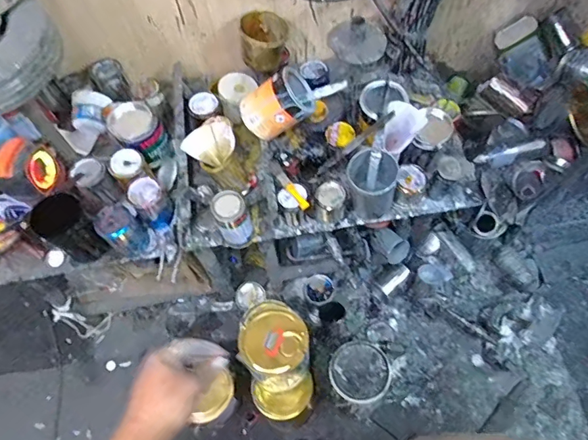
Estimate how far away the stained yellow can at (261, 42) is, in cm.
111.2
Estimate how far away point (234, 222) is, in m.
0.936
